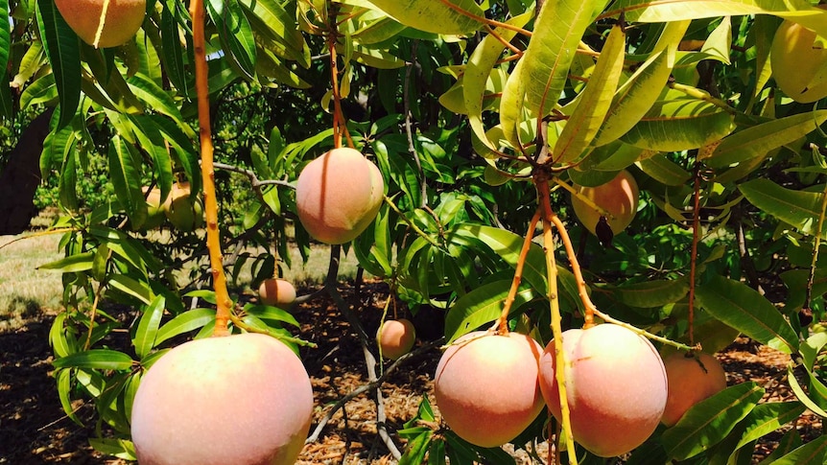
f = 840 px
[request] How far away from the viewer does the point at x=335, y=210 sit (cm)? No need to be exact. Digits only.
[reply] 96
[request] How far away from the viewer does the fruit stem at pixel x=694, y=247 sit (cm)? No need to be exact. Digits only.
[reply] 81
[request] How far away from the viewer does the unripe small mango at pixel x=607, y=387 sit (cm)? No need to be exact. Digits only.
[reply] 68
[request] How far away from the viewer does the mango leaf at pixel x=593, y=101 sit (cm)? No need to be exact. Digits only.
[reply] 65
[request] How far away from the viewer does the point at x=598, y=93 sit (cm)? No need to be exact. Digits only.
[reply] 65
[request] How far away from the viewer does the point at x=805, y=79 sit (cm)? No need to be exact. Digits only.
[reply] 80
[request] depth from camera for the point at x=209, y=386
[cm] No need to be exact. Digits only.
[reply] 61
